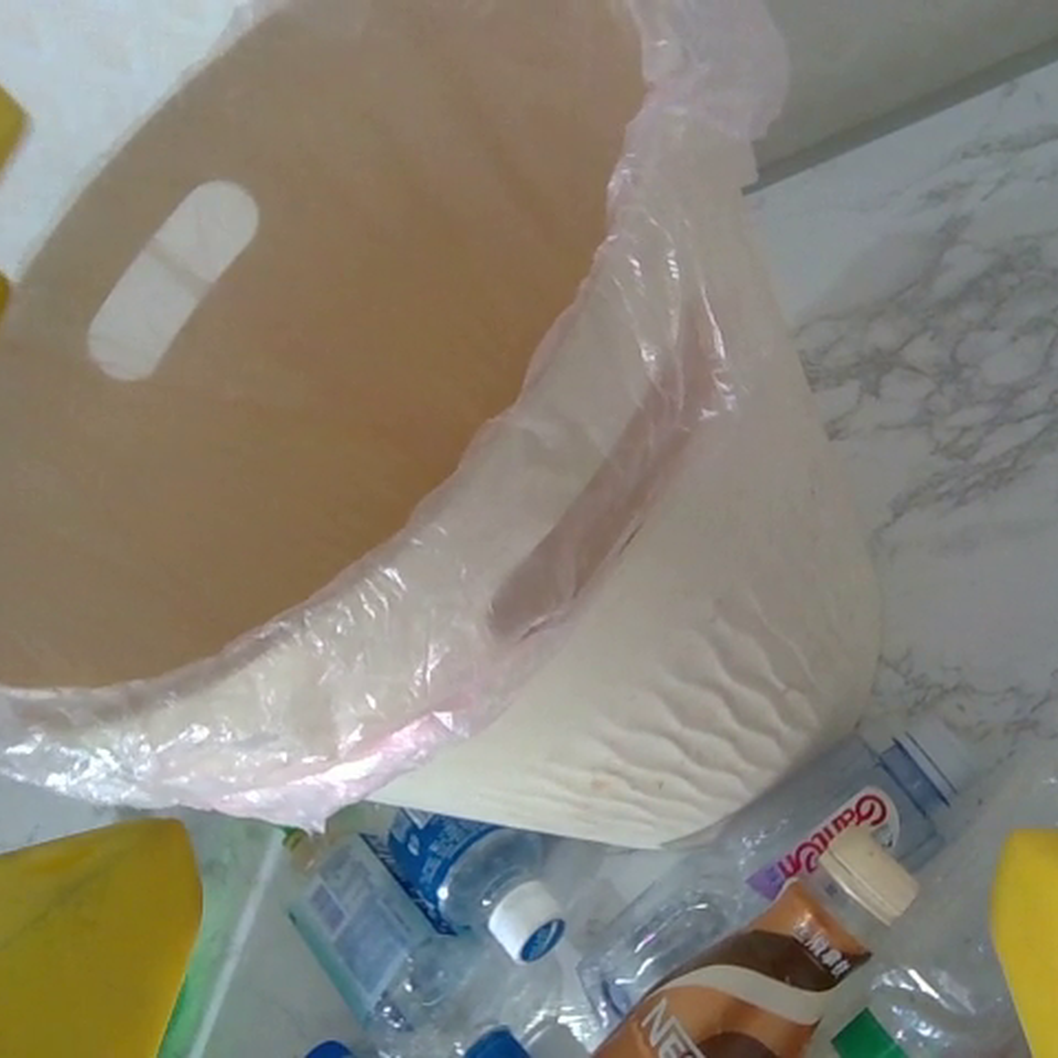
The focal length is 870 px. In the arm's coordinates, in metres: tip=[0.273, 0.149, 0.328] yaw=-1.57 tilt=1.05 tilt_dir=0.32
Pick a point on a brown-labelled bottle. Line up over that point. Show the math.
Brown-labelled bottle: at (757, 981)
Going straight down, the gripper lands at: (971, 1000)
Gap right in the image: about -0.062 m
Gap up in the image: about 0.005 m
Image right, in the arm's axes = (cos(yaw), sin(yaw)) = (cos(-1.57), sin(-1.57)) = (0.001, -1.000)
Image up, in the arm's axes = (-sin(yaw), cos(yaw)) = (1.000, 0.001)
Move = gap right * image right + gap up * image up = -0.062 * (0.001, -1.000) + 0.005 * (1.000, 0.001) = (0.005, 0.062) m
Target = tip + move = (0.273, 0.149) + (0.005, 0.062) = (0.278, 0.211) m
Distance to move = sqrt(0.005^2 + 0.062^2) = 0.062 m
Already lined up (within 0.02 m)? 0.062 >= 0.02, so no
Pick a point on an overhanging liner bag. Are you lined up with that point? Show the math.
Overhanging liner bag: at (437, 596)
Going straight down, the gripper lands at: (971, 1000)
Gap right in the image: about -0.048 m
Gap up in the image: about 0.057 m
Image right, in the arm's axes = (cos(yaw), sin(yaw)) = (cos(-1.57), sin(-1.57)) = (0.001, -1.000)
Image up, in the arm's axes = (-sin(yaw), cos(yaw)) = (1.000, 0.001)
Move = gap right * image right + gap up * image up = -0.048 * (0.001, -1.000) + 0.057 * (1.000, 0.001) = (0.057, 0.048) m
Target = tip + move = (0.273, 0.149) + (0.057, 0.048) = (0.330, 0.197) m
Distance to move = sqrt(0.057^2 + 0.048^2) = 0.075 m
Lined up (within 0.02 m)? 0.075 >= 0.02, so no
